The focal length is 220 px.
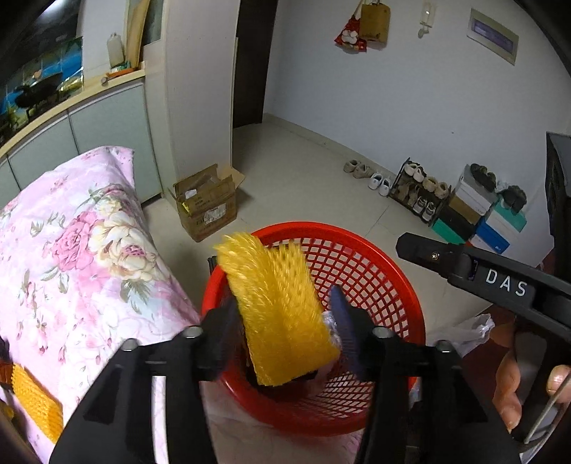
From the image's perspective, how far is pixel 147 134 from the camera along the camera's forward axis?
848 millimetres

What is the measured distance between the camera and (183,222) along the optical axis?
99.0 centimetres

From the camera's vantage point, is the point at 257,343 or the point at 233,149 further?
the point at 233,149

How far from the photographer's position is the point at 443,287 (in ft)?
3.380

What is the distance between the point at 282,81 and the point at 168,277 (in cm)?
218.7

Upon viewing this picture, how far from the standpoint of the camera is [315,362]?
0.378 feet

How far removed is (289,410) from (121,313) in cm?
14.3

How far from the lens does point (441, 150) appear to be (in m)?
1.208

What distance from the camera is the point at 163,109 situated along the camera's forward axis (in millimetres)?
648

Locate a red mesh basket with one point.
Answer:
(374, 271)

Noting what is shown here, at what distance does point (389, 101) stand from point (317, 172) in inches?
31.87

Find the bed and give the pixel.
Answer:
(71, 232)

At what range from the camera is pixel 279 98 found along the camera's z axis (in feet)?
6.195

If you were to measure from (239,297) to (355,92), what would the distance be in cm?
183.6

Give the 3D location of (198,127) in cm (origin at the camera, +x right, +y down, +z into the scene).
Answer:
(-36.6, -46.7, 80.2)

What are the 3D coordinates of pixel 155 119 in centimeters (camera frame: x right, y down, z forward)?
(-56.7, -51.6, 74.1)

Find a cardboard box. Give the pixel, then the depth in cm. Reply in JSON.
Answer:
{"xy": [207, 203], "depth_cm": 91.7}

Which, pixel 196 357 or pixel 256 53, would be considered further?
pixel 256 53

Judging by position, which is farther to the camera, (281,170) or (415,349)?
(281,170)

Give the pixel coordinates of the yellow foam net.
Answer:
(278, 311)

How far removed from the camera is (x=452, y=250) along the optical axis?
8.8 centimetres
